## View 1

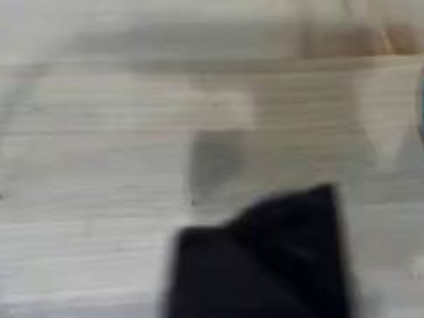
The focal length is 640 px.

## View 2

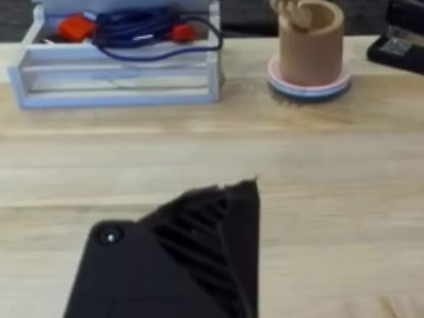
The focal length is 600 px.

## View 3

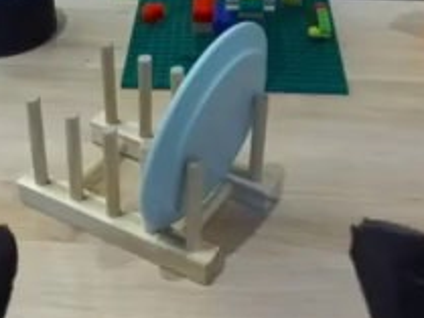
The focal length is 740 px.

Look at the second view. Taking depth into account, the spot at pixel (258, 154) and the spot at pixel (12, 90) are 26 cm apart.
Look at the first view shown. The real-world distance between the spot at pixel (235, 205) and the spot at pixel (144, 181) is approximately 6 cm.
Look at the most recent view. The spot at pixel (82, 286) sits 38 cm from the camera.
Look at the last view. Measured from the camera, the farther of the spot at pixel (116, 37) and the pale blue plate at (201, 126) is the spot at pixel (116, 37).
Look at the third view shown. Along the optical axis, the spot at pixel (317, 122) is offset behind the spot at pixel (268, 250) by 9 cm.
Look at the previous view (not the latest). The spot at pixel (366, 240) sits 41 cm from the camera.
